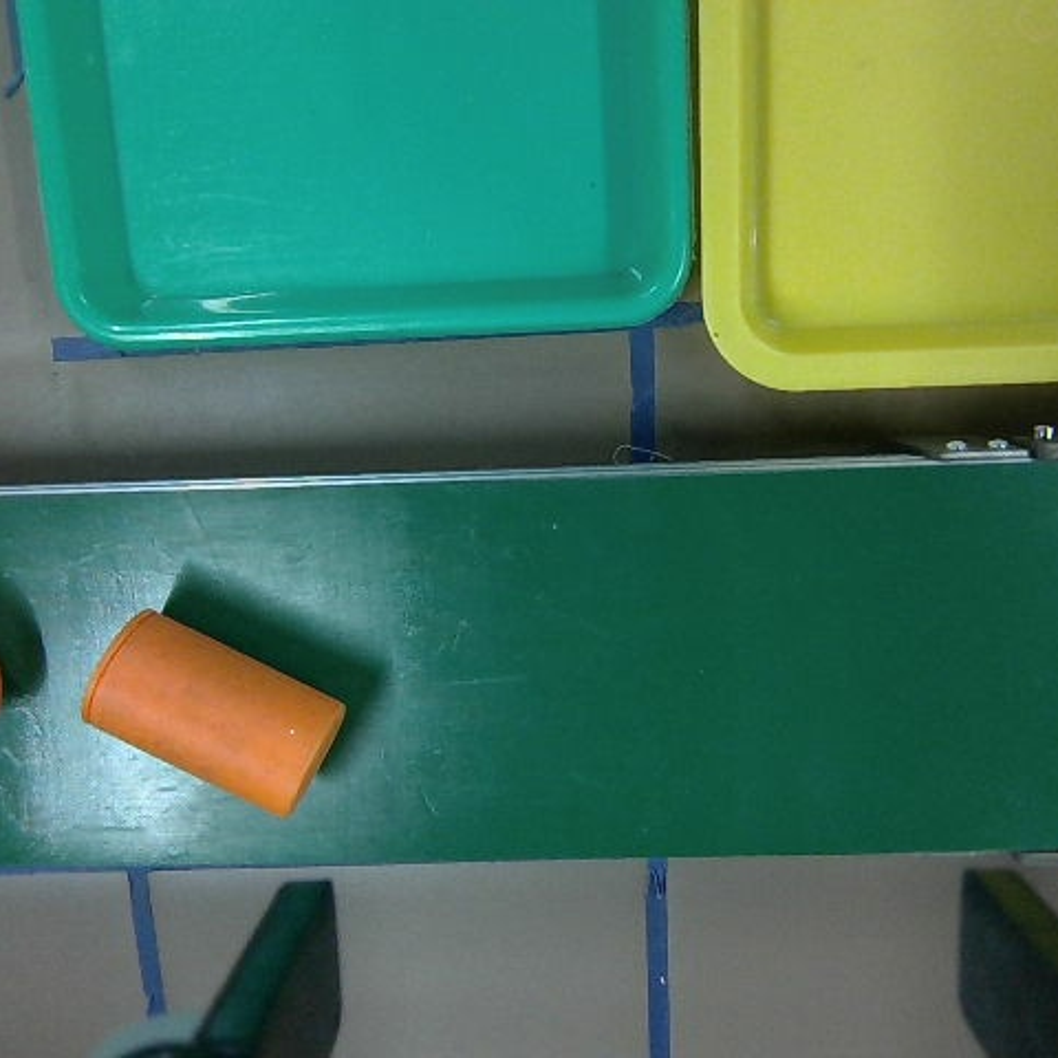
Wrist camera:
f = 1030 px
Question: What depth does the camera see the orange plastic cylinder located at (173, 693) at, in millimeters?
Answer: Around 362 mm.

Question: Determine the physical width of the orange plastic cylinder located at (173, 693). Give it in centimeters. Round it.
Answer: Around 5 cm.

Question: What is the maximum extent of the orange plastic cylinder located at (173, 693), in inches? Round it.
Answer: Around 3 in.

